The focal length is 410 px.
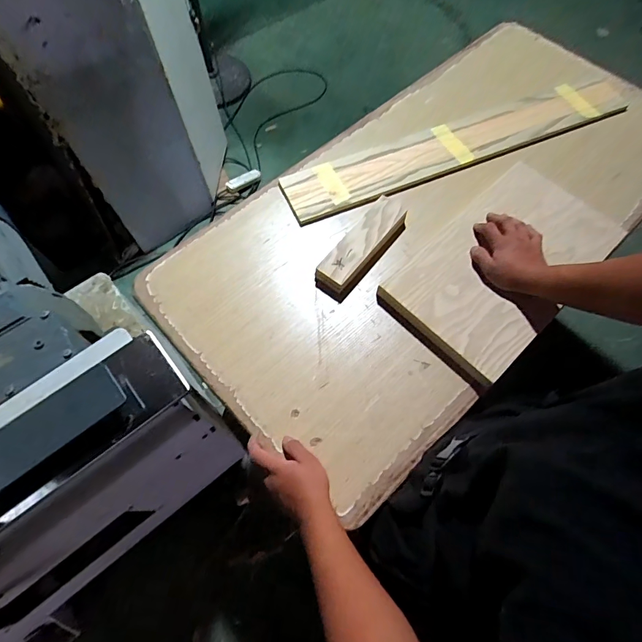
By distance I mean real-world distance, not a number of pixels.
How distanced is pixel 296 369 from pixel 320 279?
172mm

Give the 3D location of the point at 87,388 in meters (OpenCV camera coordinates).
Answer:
(-0.360, 0.104, 0.627)

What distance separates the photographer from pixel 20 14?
39.14 inches

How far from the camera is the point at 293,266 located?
78.9 centimetres

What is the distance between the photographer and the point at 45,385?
67.5 centimetres

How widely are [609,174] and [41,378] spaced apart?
1.168m

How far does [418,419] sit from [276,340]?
0.902 ft

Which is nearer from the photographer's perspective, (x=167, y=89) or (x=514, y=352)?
(x=514, y=352)

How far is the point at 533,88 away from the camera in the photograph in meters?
0.999

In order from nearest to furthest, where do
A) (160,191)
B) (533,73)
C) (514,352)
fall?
1. (514,352)
2. (533,73)
3. (160,191)

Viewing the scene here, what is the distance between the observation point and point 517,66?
3.378 feet

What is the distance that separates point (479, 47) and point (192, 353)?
1020 millimetres

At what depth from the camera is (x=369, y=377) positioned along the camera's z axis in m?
0.697

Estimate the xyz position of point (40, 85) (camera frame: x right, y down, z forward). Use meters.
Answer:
(-0.793, -0.664, 1.146)

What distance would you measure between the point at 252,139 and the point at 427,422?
6.456ft

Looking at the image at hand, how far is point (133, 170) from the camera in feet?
5.134

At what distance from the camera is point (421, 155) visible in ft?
2.857

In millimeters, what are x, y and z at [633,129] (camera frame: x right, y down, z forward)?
(695, -425, 907)

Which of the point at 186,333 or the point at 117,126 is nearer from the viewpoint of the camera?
the point at 186,333

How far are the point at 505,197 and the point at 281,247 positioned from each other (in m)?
0.455

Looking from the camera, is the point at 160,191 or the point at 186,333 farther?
the point at 160,191

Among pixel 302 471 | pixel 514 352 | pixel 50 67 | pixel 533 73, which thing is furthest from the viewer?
pixel 50 67

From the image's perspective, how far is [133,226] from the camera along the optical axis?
1720 millimetres
